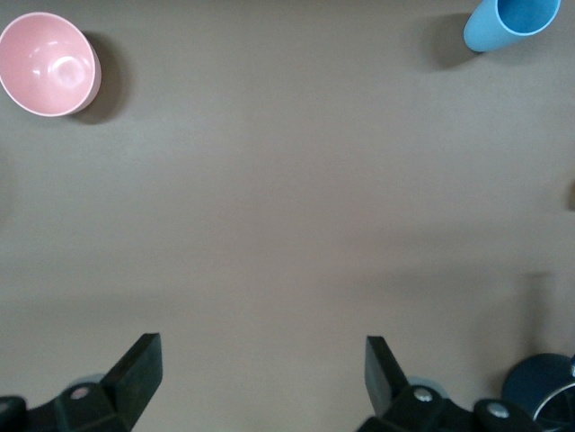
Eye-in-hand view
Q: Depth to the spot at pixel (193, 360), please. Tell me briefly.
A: Maybe 23.5 in.
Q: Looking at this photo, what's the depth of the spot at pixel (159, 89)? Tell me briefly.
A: 20.9 in from the camera.
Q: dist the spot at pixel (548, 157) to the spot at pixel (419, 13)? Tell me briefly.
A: About 11.8 in apart.
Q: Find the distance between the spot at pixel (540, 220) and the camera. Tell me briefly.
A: Close to 21.9 in.
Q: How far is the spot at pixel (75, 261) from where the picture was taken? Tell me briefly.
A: The spot at pixel (75, 261) sits about 22.5 in away.
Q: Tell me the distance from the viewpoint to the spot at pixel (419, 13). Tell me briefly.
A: I'd say 20.1 in.
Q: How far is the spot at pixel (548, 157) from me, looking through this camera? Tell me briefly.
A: That's 21.3 in.
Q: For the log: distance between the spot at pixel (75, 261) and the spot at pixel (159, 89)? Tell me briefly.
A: Roughly 12.4 in.
